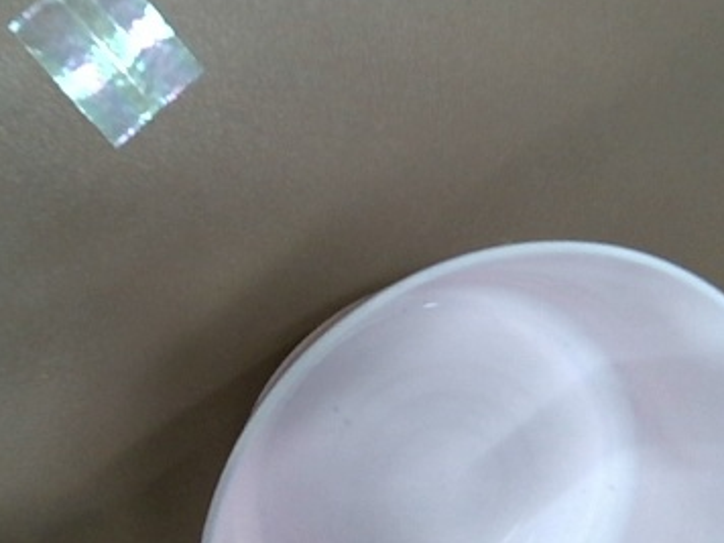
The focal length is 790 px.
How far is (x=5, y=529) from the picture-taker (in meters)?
0.160

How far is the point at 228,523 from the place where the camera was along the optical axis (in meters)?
0.156

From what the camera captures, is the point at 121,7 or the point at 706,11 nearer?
the point at 121,7

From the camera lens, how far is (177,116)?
160 millimetres

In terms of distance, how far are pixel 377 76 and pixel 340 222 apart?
31 millimetres

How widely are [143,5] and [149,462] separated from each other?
9.5 centimetres

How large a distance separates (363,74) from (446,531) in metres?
0.106

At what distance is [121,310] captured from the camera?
0.161m

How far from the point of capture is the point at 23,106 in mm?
151

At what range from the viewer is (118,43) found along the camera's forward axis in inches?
6.10

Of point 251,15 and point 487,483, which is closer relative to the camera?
point 251,15

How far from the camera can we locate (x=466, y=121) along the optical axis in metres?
0.177

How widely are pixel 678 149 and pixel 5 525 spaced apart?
174 mm

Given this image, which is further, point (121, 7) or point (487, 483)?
point (487, 483)

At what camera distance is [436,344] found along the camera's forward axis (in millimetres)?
178

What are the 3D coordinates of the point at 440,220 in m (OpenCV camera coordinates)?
(0.017, -0.011, 0.178)

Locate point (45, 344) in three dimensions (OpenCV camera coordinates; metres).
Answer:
(-0.066, 0.015, 0.157)

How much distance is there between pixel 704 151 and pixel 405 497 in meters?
0.106

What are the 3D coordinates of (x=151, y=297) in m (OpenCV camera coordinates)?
(-0.044, 0.006, 0.163)

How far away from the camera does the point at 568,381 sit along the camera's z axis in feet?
0.614
